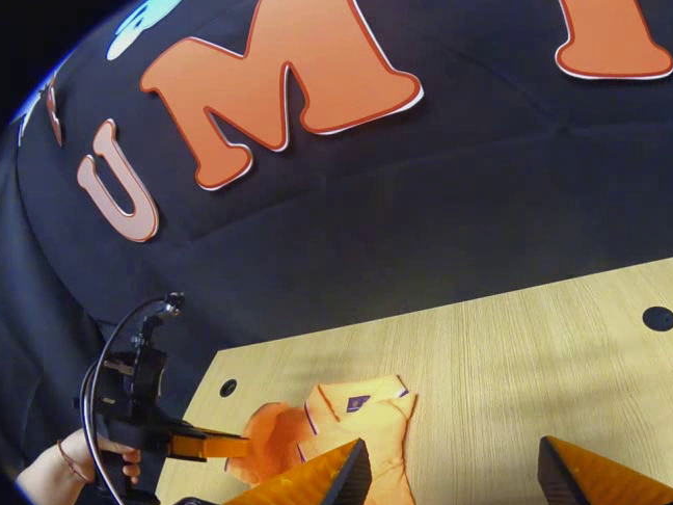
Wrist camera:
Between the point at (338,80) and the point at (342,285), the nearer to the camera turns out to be the point at (338,80).
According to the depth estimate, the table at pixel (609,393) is 24.7 cm from the camera.
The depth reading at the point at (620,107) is 24.1 cm.
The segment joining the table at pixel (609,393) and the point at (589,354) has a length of 7.3 cm.
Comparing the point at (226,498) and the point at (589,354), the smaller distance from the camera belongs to the point at (589,354).
